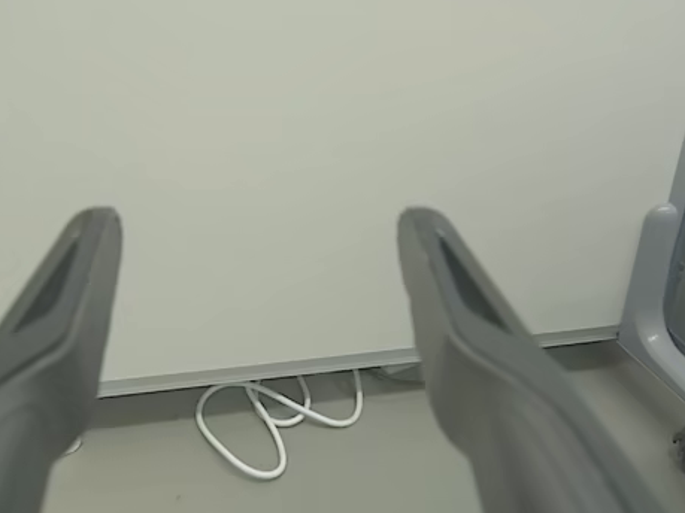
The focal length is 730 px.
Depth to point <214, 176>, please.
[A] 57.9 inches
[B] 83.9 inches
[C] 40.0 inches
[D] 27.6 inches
[D] 27.6 inches
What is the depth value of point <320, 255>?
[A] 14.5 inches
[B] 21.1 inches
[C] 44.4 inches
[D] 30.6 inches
[D] 30.6 inches
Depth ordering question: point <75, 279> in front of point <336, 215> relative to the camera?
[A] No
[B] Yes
[B] Yes
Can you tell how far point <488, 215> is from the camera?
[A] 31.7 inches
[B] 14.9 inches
[A] 31.7 inches
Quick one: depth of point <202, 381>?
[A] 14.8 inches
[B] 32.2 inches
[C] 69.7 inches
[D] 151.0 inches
[B] 32.2 inches
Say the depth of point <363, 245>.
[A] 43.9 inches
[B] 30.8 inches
[B] 30.8 inches
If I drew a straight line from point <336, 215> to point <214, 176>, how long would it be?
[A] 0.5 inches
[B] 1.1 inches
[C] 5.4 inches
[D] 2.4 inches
[C] 5.4 inches
